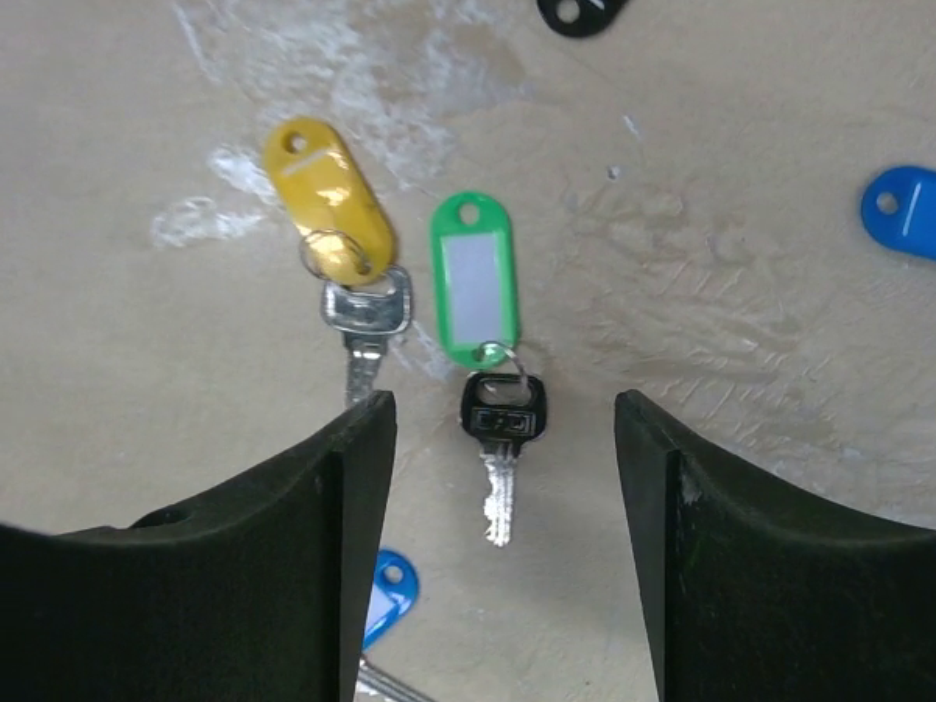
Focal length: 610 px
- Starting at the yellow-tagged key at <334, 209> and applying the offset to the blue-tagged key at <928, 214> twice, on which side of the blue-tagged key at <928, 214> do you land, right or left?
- right
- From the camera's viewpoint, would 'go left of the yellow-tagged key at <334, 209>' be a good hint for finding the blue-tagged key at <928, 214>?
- no
